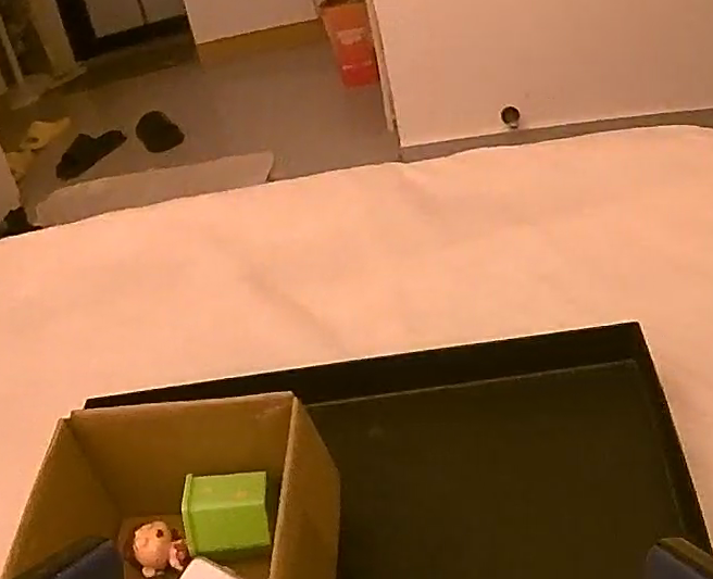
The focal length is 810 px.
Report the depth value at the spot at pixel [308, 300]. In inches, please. 26.6 inches.
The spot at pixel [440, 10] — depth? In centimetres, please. 162.6 centimetres.
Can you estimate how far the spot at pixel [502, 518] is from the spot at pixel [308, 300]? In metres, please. 0.291 metres.
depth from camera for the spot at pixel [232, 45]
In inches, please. 111.4 inches.
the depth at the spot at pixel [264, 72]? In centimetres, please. 262.7 centimetres.
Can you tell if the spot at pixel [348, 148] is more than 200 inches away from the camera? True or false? False.
